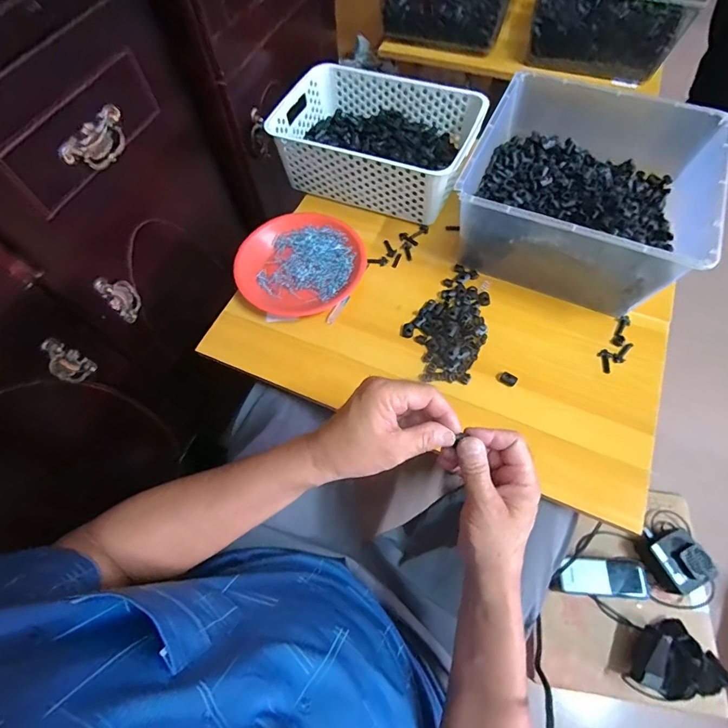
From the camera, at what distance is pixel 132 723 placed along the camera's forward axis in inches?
7.84

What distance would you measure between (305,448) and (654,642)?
0.611 metres

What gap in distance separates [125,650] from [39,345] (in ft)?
1.332

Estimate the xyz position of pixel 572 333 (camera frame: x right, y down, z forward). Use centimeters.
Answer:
(28.9, -4.2, 55.3)

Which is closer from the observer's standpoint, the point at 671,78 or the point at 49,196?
the point at 49,196

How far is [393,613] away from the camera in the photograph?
1.407 ft

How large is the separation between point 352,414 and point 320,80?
25.08 inches

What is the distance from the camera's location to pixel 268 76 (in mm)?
642

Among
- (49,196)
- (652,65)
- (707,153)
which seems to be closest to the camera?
(49,196)

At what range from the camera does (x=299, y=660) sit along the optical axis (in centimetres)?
29.4

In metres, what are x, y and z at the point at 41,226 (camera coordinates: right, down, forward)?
(-0.359, -0.153, 0.446)

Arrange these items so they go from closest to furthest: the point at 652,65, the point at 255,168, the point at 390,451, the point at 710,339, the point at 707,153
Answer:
the point at 390,451 < the point at 707,153 < the point at 255,168 < the point at 652,65 < the point at 710,339

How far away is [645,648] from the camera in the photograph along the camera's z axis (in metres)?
0.573

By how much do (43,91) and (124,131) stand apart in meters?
0.089

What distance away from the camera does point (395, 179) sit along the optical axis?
0.590 metres

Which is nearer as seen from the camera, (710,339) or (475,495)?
(475,495)

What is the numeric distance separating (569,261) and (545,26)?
605mm

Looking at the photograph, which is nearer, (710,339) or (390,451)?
(390,451)

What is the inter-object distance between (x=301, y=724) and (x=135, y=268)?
0.572 m

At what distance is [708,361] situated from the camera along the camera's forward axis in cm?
107.8

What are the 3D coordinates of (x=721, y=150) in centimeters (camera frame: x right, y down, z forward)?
(45.9, -27.4, 51.3)

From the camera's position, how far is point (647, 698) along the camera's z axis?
1.867ft

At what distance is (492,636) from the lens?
12.59 inches
